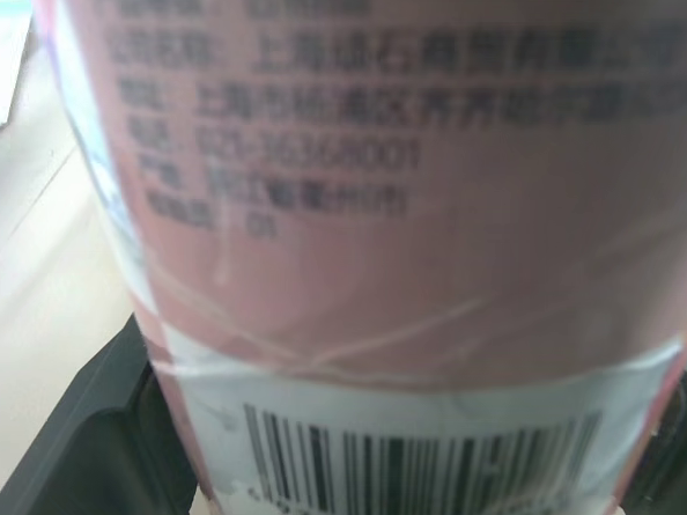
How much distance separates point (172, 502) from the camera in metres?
0.066

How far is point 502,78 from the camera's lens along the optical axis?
3.8cm

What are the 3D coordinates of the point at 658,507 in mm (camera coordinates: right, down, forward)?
(43, 34, 62)

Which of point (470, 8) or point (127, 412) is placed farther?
point (127, 412)

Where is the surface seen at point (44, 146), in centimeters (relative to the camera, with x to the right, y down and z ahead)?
(-14.6, -5.4, 22.0)

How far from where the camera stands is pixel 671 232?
0.044 m

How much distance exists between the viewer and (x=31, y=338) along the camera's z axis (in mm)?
143

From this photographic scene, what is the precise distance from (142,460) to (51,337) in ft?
0.340

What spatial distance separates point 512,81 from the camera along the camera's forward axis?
0.125 feet

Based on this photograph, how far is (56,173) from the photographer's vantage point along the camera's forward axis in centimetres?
20.3

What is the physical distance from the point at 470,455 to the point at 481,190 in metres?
0.031

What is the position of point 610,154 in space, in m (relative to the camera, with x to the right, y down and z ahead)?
(0.024, -0.009, 0.040)

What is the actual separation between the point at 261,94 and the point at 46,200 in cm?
19.1

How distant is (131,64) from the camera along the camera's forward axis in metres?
0.043

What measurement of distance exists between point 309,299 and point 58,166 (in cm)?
20.9

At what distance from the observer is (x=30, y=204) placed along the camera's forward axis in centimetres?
19.1

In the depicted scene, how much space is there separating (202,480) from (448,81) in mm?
59

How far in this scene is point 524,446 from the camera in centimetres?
5.2
